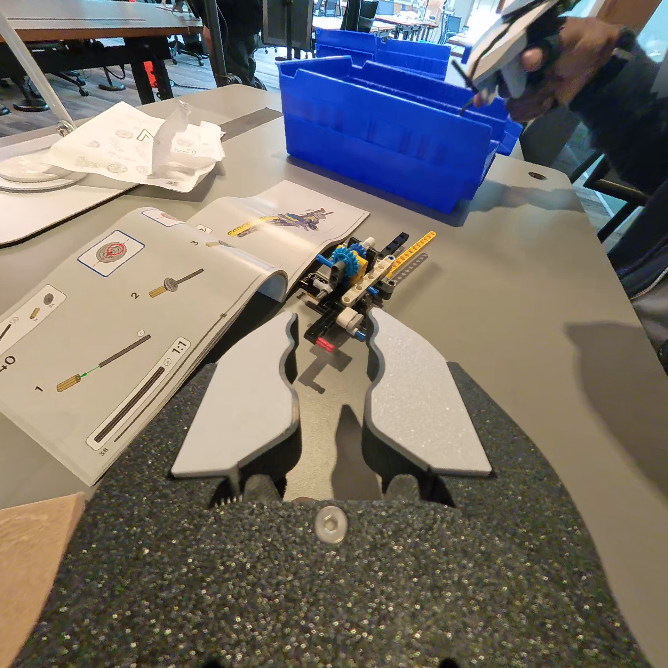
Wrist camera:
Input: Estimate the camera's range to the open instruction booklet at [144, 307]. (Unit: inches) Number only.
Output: 7.1
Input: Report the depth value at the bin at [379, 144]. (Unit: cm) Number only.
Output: 35.7
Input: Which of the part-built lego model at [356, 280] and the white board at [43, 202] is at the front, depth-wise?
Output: part-built lego model
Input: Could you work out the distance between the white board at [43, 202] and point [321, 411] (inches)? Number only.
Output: 13.2
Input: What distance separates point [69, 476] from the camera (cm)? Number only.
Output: 14.0
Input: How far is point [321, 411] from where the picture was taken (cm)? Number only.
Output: 18.1
